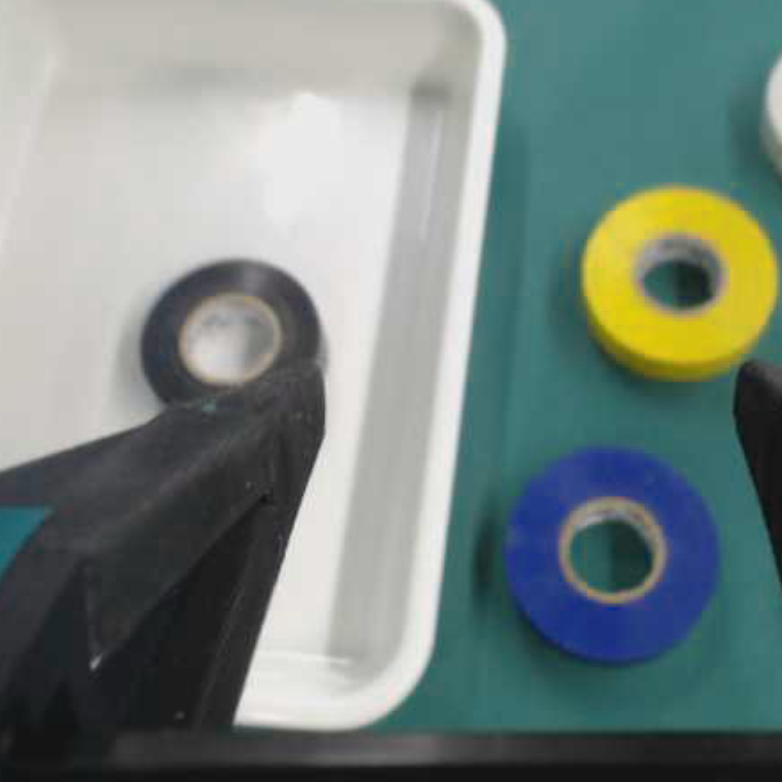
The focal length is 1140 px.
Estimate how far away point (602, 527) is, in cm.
41.6
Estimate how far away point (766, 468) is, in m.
0.146
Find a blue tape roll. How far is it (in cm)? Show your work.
Position in the image: (591, 486)
Edge pixels: (518, 503), (704, 605)
Size in pixels = √((704 − 518)² + (605 − 503)²) = 212 px
Actual size ≈ 7.3 cm
Depth = focal length × actual size ÷ size in pixels = 1140 × 7.3 ÷ 212 = 39.3 cm
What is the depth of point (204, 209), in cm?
47.1
